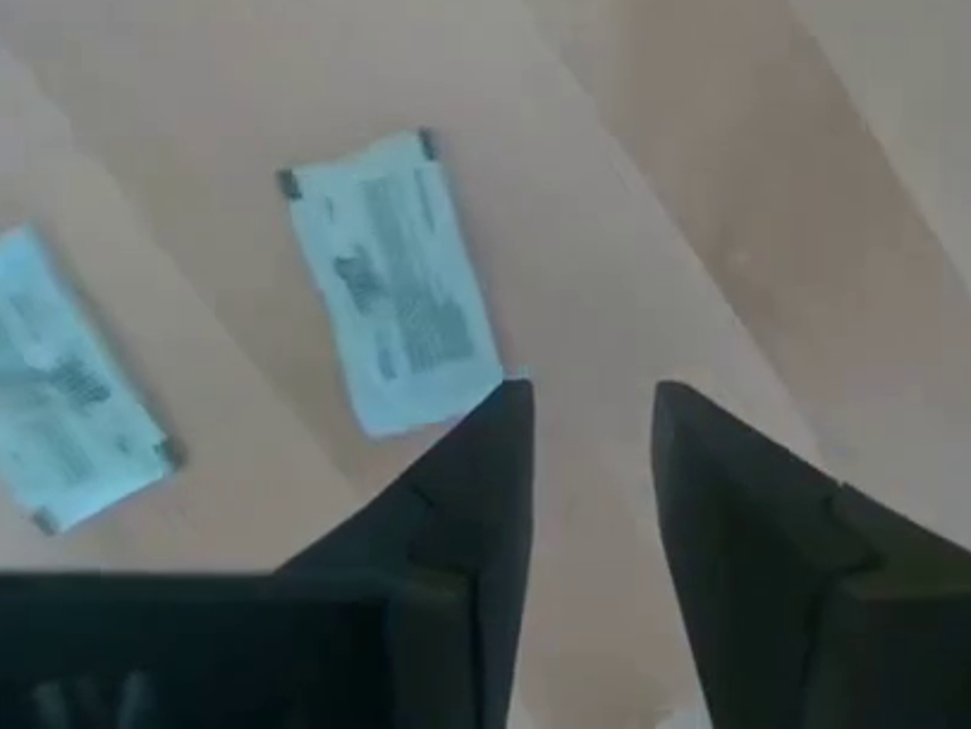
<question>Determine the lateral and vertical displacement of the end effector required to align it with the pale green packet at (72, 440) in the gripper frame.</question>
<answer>left 10.9 centimeters, down 3.2 centimeters</answer>
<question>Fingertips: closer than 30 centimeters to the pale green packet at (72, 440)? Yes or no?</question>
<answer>yes</answer>
